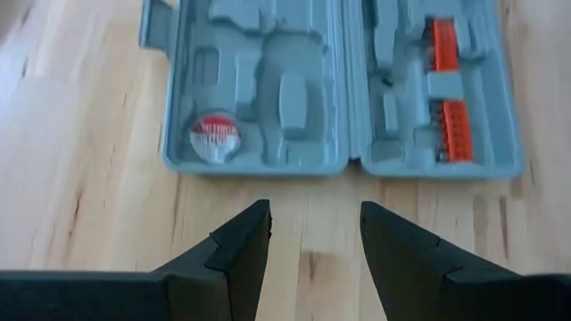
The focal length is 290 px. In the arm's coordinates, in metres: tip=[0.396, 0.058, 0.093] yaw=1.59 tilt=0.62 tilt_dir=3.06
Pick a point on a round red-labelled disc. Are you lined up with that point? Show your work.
Round red-labelled disc: pixel (214, 139)
Spot straight below the gripper: (292, 226)
Error right in the image ~ -0.057 m
Error up in the image ~ 0.060 m
Image right, in the arm's axes = (cos(yaw), sin(yaw)) = (cos(1.59), sin(1.59)) = (-0.019, 1.000)
Image up, in the arm's axes = (-sin(yaw), cos(yaw)) = (-1.000, -0.019)
Move = error right * image right + error up * image up = -0.057 * (-0.019, 1.000) + 0.060 * (-1.000, -0.019) = (-0.059, -0.058) m
New position = tip + move = (0.396, 0.058) + (-0.059, -0.058) = (0.337, 0.000) m
Length of the move = sqrt((-0.059)**2 + (-0.058)**2) = 0.083 m
Lined up (within 0.02 m)? 0.083 >= 0.02, so no
